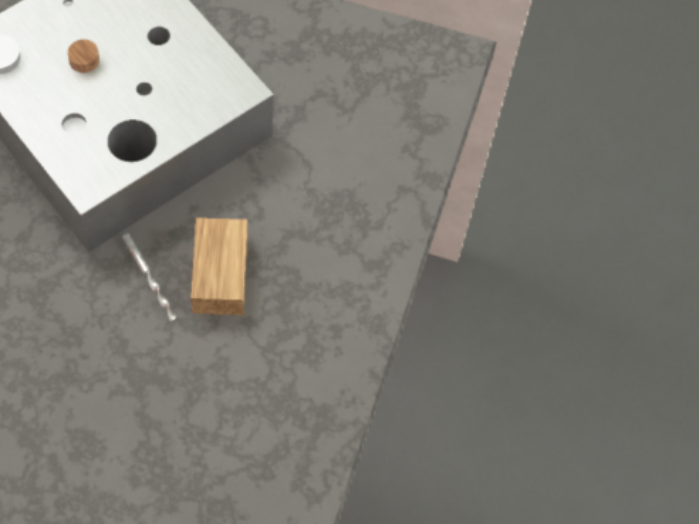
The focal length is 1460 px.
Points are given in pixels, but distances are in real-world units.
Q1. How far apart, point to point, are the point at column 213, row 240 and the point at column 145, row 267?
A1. Approx. 6 cm.

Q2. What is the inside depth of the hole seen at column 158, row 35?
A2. Approx. 2 cm.

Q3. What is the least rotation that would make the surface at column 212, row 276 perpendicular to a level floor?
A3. Approx. 90 deg.

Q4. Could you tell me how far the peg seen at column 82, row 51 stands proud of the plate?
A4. Approx. 1 cm.

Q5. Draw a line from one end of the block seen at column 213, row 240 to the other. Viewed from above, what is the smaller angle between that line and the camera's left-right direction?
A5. Approx. 90 deg.

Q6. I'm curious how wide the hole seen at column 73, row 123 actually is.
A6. Approx. 2 cm.

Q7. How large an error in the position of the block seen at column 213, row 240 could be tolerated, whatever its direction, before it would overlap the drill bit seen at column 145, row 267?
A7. Approx. 1 cm.

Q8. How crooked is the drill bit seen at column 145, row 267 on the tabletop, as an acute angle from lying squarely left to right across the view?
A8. Approx. 59 deg.

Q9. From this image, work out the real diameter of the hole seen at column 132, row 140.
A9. Approx. 4 cm.

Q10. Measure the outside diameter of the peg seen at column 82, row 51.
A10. Approx. 2 cm.

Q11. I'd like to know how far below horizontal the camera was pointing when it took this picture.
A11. Approx. 62 deg.

